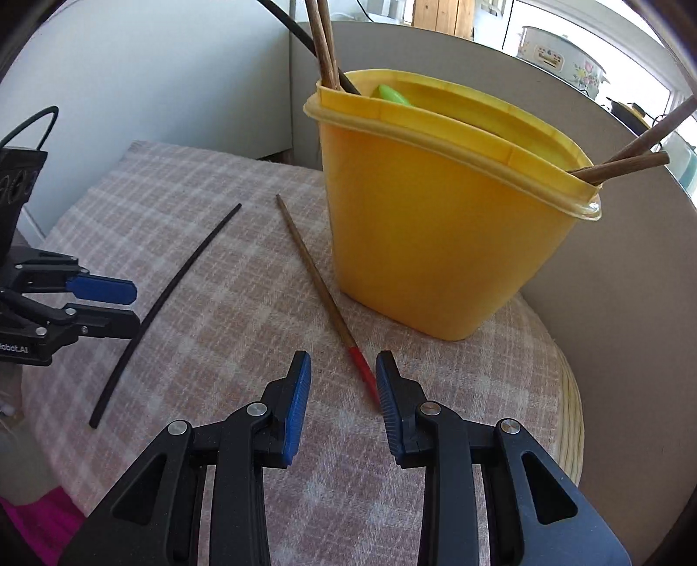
Does the camera see the yellow tub at x=436, y=243 at a greater distance than point x=570, y=258? No.
Depth estimate for the brown chopstick at x=322, y=288, please. About 18.8 cm.
Quick one: point x=343, y=413 nearer the lens than point x=248, y=264? Yes.
what's the real distance the brown chopstick at x=322, y=288 to point x=343, y=413 About 8.6 cm.
need distance point x=570, y=258 to the yellow tub at x=436, y=243 About 19.9 cm.
